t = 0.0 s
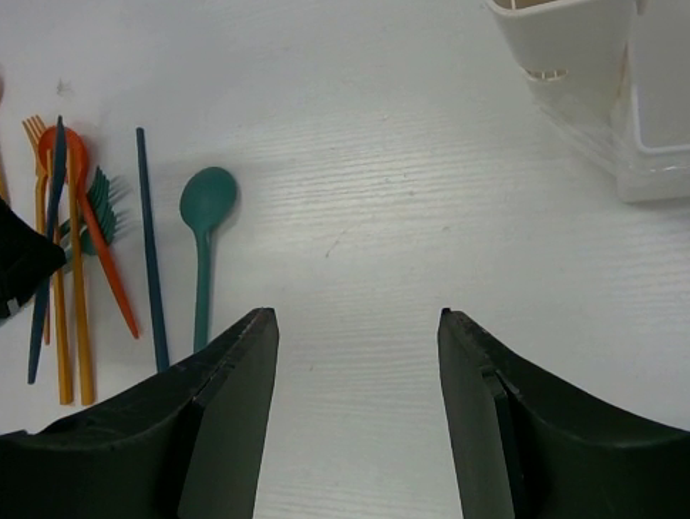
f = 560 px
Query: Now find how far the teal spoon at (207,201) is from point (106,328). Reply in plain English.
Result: The direct distance between point (106,328) and the teal spoon at (207,201) works out to 12.3 cm.
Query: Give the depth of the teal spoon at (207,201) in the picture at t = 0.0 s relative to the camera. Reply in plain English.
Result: The distance from the camera to the teal spoon at (207,201) in the picture at t = 0.0 s is 37.2 cm.
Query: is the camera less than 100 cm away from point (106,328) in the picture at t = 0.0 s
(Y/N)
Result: Y
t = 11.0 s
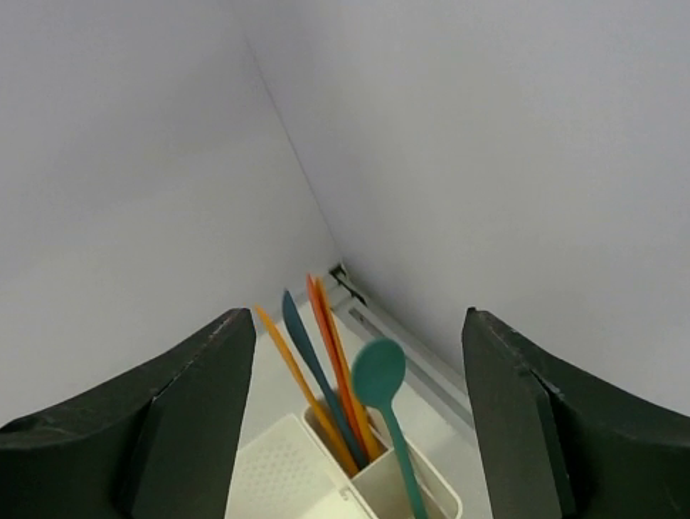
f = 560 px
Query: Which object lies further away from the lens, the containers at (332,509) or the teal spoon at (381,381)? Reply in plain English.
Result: Depth comparison of the containers at (332,509) and the teal spoon at (381,381): the farther is the containers.
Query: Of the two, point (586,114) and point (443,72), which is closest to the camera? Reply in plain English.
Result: In the depth comparison of point (586,114) and point (443,72), the closer one is point (586,114).
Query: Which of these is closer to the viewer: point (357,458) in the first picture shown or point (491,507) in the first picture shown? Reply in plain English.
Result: Of point (357,458) in the first picture shown and point (491,507) in the first picture shown, nearest the camera position is point (491,507) in the first picture shown.
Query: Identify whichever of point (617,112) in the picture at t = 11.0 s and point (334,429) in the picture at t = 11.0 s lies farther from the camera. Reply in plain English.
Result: Comparing point (617,112) in the picture at t = 11.0 s with point (334,429) in the picture at t = 11.0 s, the object at greater depth is point (334,429) in the picture at t = 11.0 s.
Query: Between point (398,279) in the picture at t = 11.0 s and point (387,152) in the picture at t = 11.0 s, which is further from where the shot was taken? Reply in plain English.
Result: Out of point (387,152) in the picture at t = 11.0 s and point (398,279) in the picture at t = 11.0 s, the one further from the camera is point (398,279) in the picture at t = 11.0 s.
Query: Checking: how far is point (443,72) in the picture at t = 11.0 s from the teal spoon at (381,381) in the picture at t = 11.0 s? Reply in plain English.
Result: A straight line from point (443,72) in the picture at t = 11.0 s to the teal spoon at (381,381) in the picture at t = 11.0 s would be 18.6 cm long.
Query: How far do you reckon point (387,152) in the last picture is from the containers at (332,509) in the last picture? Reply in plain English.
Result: Point (387,152) in the last picture and the containers at (332,509) in the last picture sit about 29.6 cm from each other.
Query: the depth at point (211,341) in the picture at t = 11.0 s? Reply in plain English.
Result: Measured from the camera, point (211,341) in the picture at t = 11.0 s is 11.6 cm away.
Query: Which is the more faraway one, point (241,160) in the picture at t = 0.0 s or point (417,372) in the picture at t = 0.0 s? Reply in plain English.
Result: Between point (241,160) in the picture at t = 0.0 s and point (417,372) in the picture at t = 0.0 s, the one lying at greater depth is point (241,160) in the picture at t = 0.0 s.
